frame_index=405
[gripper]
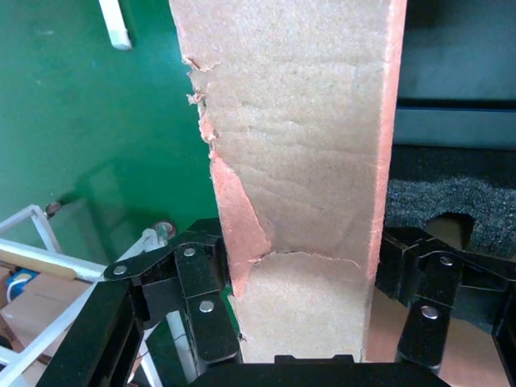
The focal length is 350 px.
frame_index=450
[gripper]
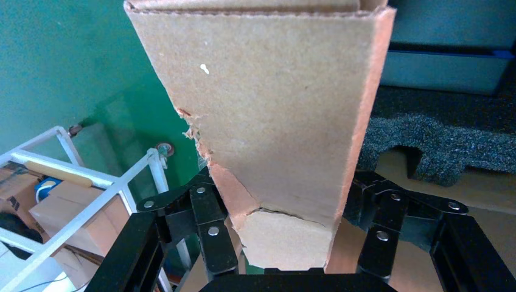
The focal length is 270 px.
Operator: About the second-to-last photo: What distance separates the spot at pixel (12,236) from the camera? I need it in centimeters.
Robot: 204 centimeters.
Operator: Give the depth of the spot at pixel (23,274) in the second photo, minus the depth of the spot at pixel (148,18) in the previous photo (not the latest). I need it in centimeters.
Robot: -23 centimeters.
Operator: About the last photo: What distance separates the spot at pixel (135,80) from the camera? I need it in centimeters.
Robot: 129 centimeters.
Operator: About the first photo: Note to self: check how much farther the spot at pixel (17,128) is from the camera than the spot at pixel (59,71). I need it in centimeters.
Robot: 30 centimeters.
